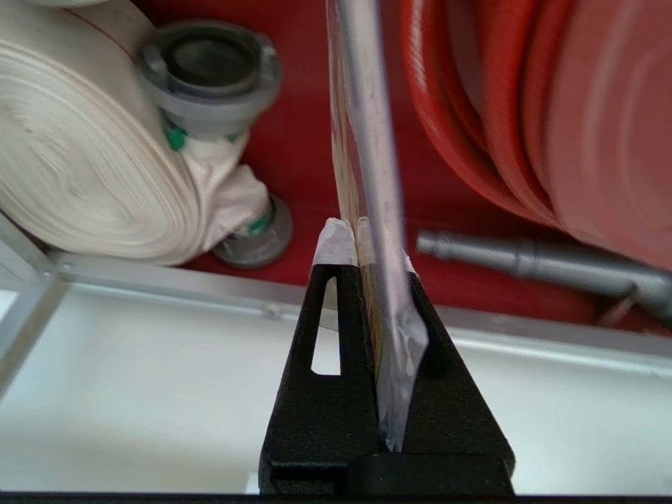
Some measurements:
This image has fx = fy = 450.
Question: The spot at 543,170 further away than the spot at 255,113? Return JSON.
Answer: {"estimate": false}

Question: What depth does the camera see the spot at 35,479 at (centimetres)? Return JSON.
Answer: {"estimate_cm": 38.4}

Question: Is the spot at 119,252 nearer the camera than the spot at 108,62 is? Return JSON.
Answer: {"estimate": false}

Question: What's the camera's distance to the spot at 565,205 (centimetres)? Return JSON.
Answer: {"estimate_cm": 26.3}

